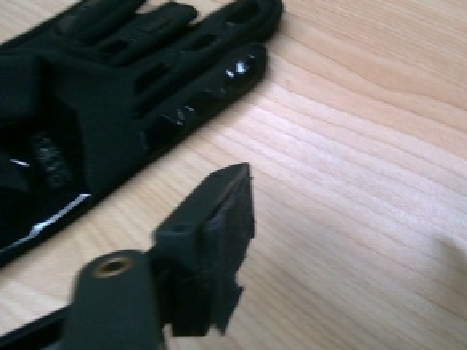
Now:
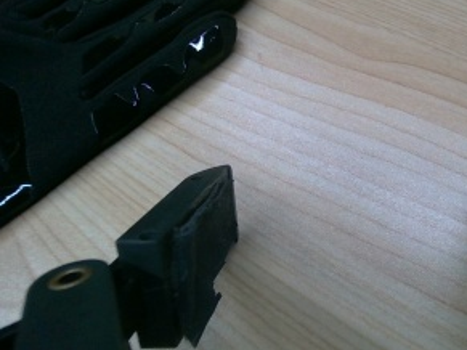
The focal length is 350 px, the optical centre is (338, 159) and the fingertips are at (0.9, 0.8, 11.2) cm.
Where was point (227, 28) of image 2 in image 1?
[260, 57]
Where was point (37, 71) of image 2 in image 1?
[95, 93]
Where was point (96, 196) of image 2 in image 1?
[143, 205]
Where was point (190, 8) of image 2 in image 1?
[228, 39]
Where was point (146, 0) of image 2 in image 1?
[189, 30]
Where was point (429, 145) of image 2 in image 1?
[440, 169]
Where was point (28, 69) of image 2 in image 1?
[87, 91]
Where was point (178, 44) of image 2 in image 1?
[218, 71]
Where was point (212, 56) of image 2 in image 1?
[246, 82]
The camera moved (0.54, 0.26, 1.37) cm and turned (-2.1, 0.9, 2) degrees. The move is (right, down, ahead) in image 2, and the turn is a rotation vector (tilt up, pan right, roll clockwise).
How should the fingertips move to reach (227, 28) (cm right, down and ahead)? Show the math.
In image 1: (260, 57)
Lens distortion: small
With the camera's turn undone = (260, 57) rotated by (2.1, -0.9, -2) degrees = (249, 45)
Parallax in x = 249 − 227 = 22 px
Pixels from centre = 249 − 338 = -89 px
Depth = (focal length × move right − pixels from centre × move ahead) / parallax = (350 × 0.54 − (-89) × 1.37) / 22 = (189 − (-121.93)) / 22 = 310.93 / 22 = 14.1 cm
Right of the camera = (x − centre x) × depth / focal length = (227 − 338) × 14.1 / 350 = -4.5 cm
Down from the camera = (y − centre y) × depth / focal length = (28 − 159) × 14.1 / 350 = -5.3 cm
From the fingertips = (right, down, depth) − fingertips = (-4.5, -5.3, 14.1) − (0.9, 0.8, 11.2) = (-5.4, -6.1, 2.9) cm
Would the fingertips close on that exact spot? no
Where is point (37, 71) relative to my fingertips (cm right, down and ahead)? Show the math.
In image 1: (95, 93)
Lens distortion: small
With the camera's turn undone = (95, 93) rotated by (2.1, -0.9, -2) degrees = (83, 88)
Parallax in x = 83 − 37 = 46 px
Pixels from centre = 83 − 338 = -255 px
Depth = (focal length × move right − pixels from centre × move ahead) / parallax = (350 × 0.54 − (-255) × 1.37) / 46 = (189 − (-349.35)) / 46 = 538.35 / 46 = 11.7 cm
Right of the camera = (x − centre x) × depth / focal length = (37 − 338) × 11.7 / 350 = -10.1 cm
Down from the camera = (y − centre y) × depth / focal length = (71 − 159) × 11.7 / 350 = -2.9 cm
From the fingertips = (right, down, depth) − fingertips = (-10.1, -2.9, 11.7) − (0.9, 0.8, 11.2) = (-11.0, -3.7, 0.5) cm
Would the fingertips close on that exact spot? no
